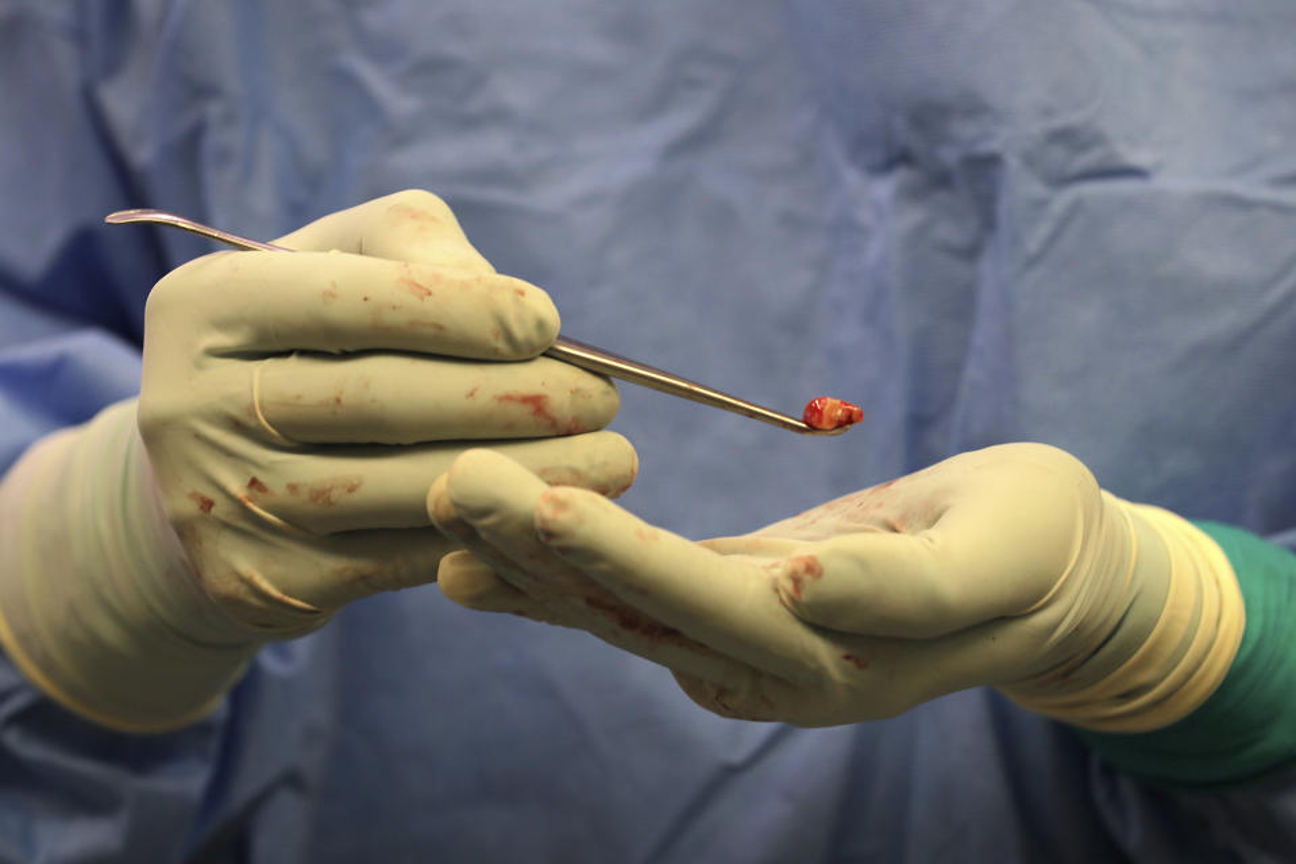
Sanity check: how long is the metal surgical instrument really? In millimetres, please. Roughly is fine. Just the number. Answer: 180
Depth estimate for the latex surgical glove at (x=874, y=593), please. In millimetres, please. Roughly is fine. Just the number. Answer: 321
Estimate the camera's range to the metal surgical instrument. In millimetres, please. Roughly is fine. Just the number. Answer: 361
